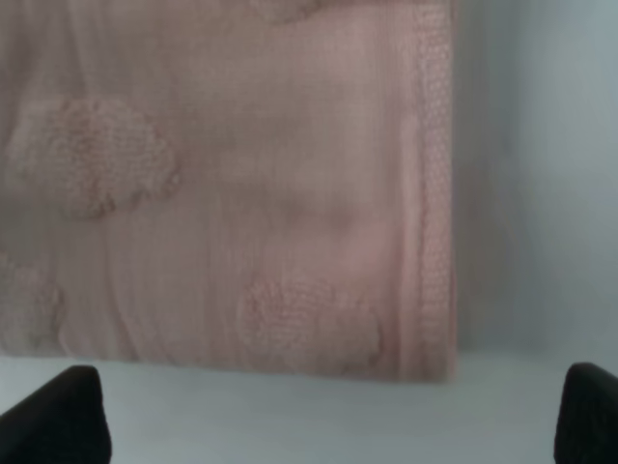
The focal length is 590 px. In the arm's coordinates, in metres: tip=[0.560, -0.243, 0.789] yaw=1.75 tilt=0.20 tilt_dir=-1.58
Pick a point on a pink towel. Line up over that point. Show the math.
Pink towel: pixel (226, 184)
Spot straight below the gripper: (344, 298)
Offset right in the image ~ -0.034 m
Offset up in the image ~ 0.027 m
Image right, in the arm's axes = (cos(yaw), sin(yaw)) = (cos(1.75), sin(1.75)) = (-0.178, 0.984)
Image up, in the arm's axes = (-sin(yaw), cos(yaw)) = (-0.984, -0.178)
Move = offset right * image right + offset up * image up = -0.034 * (-0.178, 0.984) + 0.027 * (-0.984, -0.178) = (-0.021, -0.038) m
Target = tip + move = (0.560, -0.243) + (-0.021, -0.038) = (0.539, -0.281) m
Length of the move = sqrt((-0.021)**2 + (-0.038)**2) = 0.043 m
Lined up already (within 0.02 m)? 0.043 >= 0.02, so no
